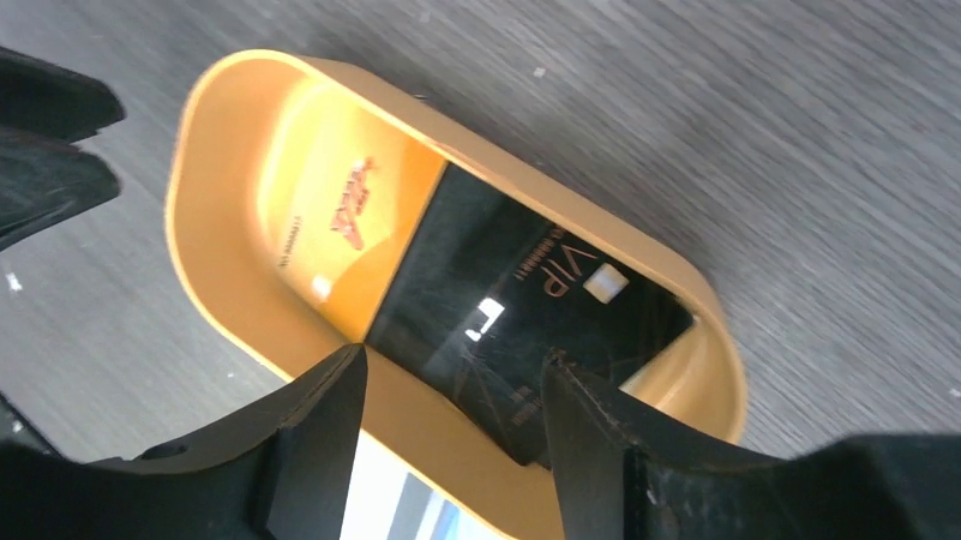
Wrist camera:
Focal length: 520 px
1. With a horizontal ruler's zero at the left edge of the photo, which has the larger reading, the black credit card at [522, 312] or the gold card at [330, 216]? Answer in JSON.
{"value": "the black credit card"}
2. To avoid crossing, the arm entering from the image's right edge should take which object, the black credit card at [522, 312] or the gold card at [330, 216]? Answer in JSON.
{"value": "the black credit card"}
